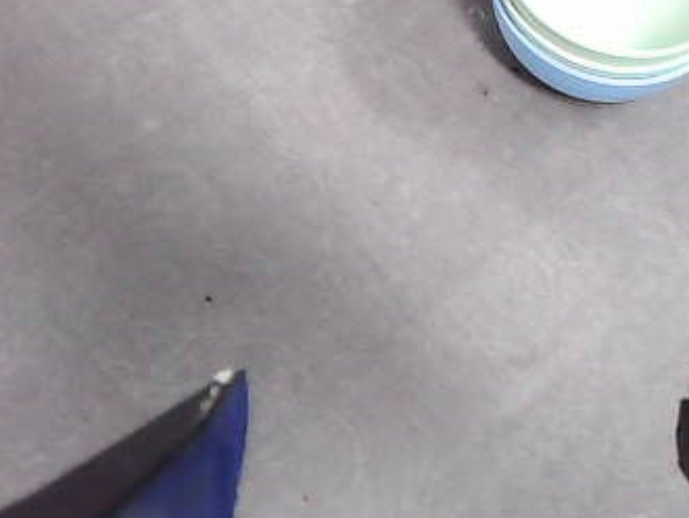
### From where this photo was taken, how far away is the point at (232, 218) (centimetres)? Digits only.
50.7

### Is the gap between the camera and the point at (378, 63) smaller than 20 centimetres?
no

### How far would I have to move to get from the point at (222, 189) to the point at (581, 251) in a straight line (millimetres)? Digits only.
194

